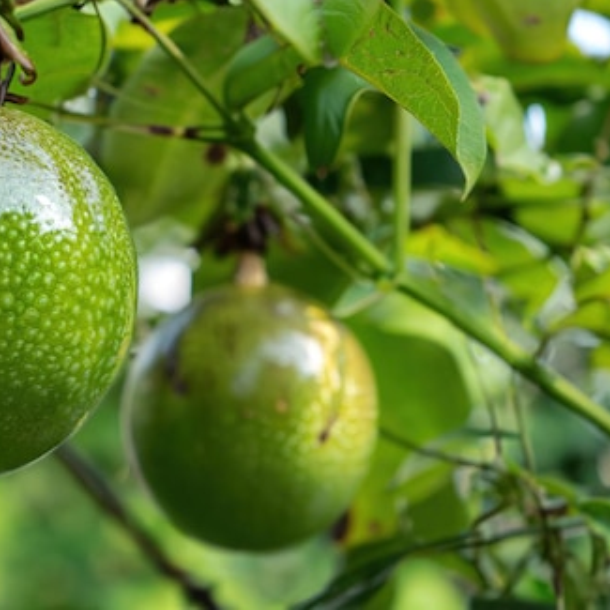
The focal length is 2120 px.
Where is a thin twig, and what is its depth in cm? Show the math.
Pixel: (436, 453)
Endpoints: (381, 434), (496, 472)
Size in the image = sqrt((496 - 381)**2 + (472 - 434)**2) = 121 px
Real size ~ 3.2 cm
Distance from the camera = focal length * real size / size in the image = 2120 * 3.2 / 121 = 56.1 cm
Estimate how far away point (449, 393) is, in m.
0.612
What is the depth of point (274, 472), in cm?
53.2
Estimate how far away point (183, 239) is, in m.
0.654
